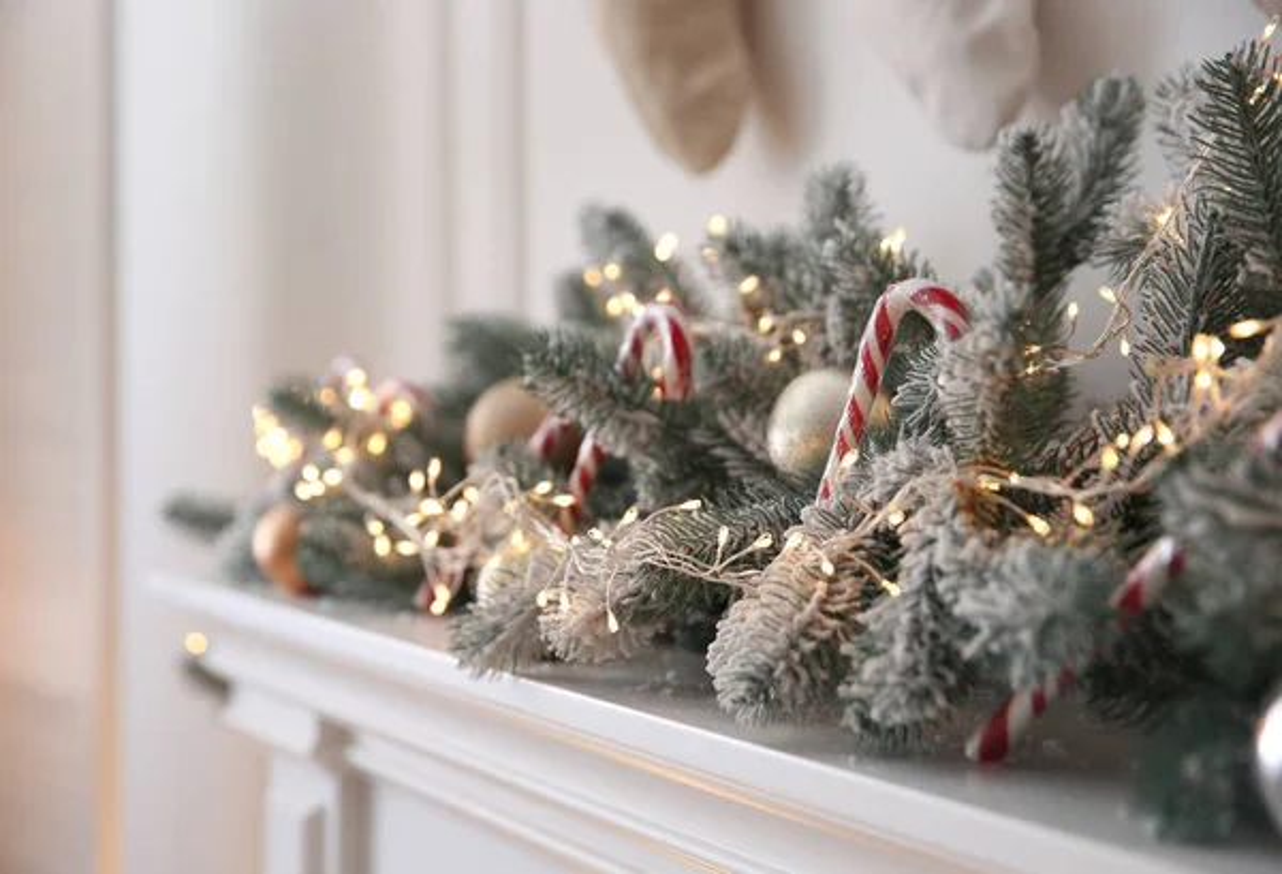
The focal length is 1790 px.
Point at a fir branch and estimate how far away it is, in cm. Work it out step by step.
Location: (1065, 184)
Endpoints: (1013, 283), (1120, 80)
Apparent size = √((1120 − 1013)² + (283 − 80)²) = 229 px
True size ≈ 12.2 cm
Distance from the camera = focal length × true size ÷ apparent size = 1790 × 12.2 ÷ 229 = 95.4 cm
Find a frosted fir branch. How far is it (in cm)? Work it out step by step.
Location: (665, 573)
Endpoints: (545, 637), (804, 496)
Apparent size = √((804 − 545)² + (637 − 496)²) = 295 px
True size ≈ 14.3 cm
Distance from the camera = focal length × true size ÷ apparent size = 1790 × 14.3 ÷ 295 = 86.8 cm
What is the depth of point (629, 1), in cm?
119.7
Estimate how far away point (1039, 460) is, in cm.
82.5
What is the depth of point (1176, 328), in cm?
84.5
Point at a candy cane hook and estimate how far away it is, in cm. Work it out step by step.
Location: (881, 353)
Endpoints: (817, 498), (932, 283)
Apparent size = √((932 − 817)² + (498 − 283)²) = 244 px
True size ≈ 11.8 cm
Distance from the camera = focal length × true size ÷ apparent size = 1790 × 11.8 ÷ 244 = 86.6 cm
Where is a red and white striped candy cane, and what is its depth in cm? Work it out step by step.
Location: (1056, 684)
Endpoints: (975, 759), (1178, 541)
Apparent size = √((1178 − 975)² + (759 − 541)²) = 298 px
True size ≈ 12.1 cm
Distance from the camera = focal length × true size ÷ apparent size = 1790 × 12.1 ÷ 298 = 72.7 cm
